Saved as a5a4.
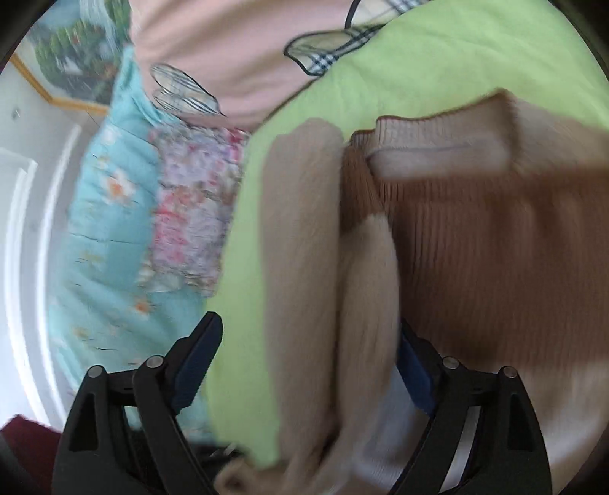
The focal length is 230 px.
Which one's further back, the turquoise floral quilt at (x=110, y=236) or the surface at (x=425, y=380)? the turquoise floral quilt at (x=110, y=236)
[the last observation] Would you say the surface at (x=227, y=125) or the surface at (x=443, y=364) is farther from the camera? the surface at (x=227, y=125)
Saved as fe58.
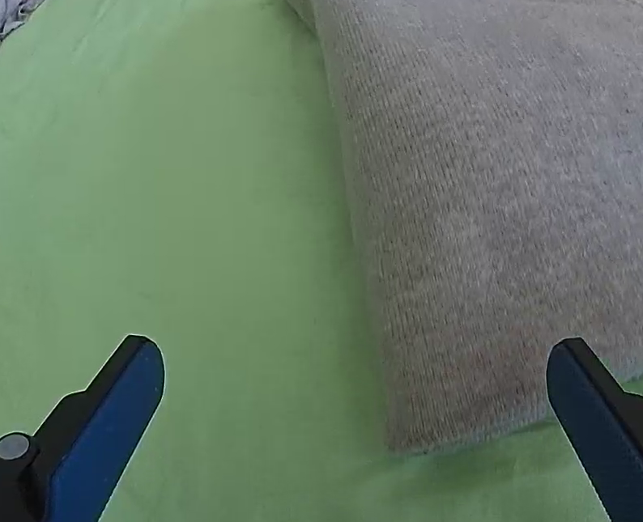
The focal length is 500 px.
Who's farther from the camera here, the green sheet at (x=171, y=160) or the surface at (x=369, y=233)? the green sheet at (x=171, y=160)
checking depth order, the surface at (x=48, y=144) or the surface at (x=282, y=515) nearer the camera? the surface at (x=282, y=515)
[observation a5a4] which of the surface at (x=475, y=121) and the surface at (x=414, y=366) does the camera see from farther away the surface at (x=475, y=121)
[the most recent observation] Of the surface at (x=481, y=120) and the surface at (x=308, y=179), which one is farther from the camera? the surface at (x=308, y=179)
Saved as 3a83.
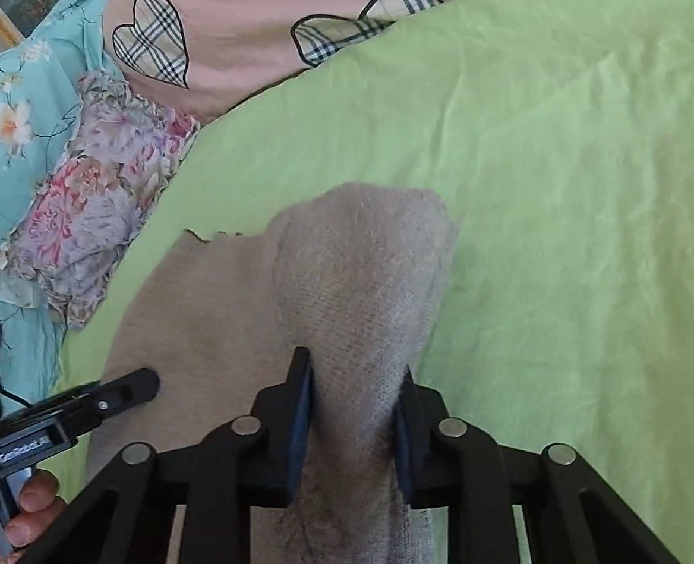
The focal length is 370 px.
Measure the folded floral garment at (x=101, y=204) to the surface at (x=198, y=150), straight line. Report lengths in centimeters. 19.5 cm
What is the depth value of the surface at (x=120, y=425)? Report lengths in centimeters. 18.6 cm
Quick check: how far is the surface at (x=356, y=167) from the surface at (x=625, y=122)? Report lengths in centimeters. 20.4 cm
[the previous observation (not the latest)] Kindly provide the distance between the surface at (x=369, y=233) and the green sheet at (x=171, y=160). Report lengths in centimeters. 14.2 cm
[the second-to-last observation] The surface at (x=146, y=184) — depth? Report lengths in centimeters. 25.3 cm
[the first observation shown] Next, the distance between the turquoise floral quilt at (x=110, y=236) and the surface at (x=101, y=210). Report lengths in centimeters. 7.6 cm
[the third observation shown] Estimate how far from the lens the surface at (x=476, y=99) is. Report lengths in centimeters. 23.8 cm
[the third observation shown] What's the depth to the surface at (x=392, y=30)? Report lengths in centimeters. 33.2 cm
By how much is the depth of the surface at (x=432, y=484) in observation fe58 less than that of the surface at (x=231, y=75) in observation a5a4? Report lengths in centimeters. 12.3 cm
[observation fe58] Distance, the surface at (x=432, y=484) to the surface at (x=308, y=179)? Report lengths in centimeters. 14.2 cm
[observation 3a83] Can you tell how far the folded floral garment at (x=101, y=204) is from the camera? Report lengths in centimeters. 50.6 cm
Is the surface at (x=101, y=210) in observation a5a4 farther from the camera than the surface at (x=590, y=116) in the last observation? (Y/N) Y
